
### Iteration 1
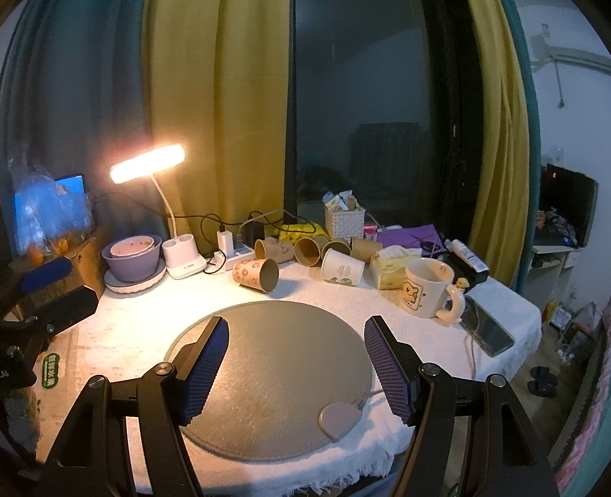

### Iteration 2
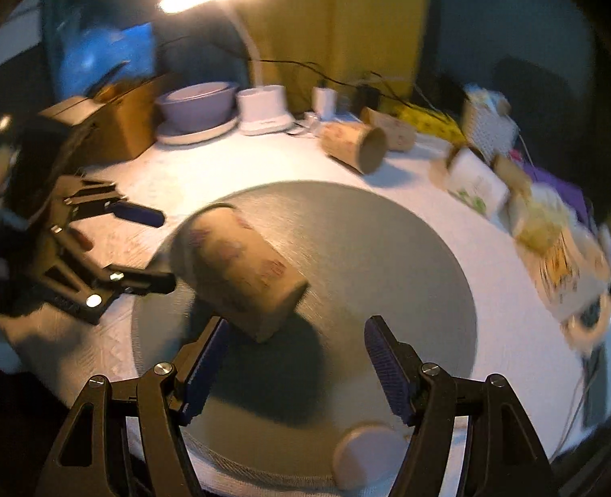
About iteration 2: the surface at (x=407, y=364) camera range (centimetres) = 8
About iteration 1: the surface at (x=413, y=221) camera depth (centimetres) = 121
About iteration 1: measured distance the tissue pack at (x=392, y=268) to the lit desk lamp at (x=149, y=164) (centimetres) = 54
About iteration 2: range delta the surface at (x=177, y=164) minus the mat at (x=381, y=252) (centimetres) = 12
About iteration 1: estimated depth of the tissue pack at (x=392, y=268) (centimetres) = 50
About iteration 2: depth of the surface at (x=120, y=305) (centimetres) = 18
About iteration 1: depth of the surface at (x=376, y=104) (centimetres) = 88
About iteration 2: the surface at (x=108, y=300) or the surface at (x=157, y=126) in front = surface at (x=108, y=300)
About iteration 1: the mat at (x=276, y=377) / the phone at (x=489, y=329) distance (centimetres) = 39
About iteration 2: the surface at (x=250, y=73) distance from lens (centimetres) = 40
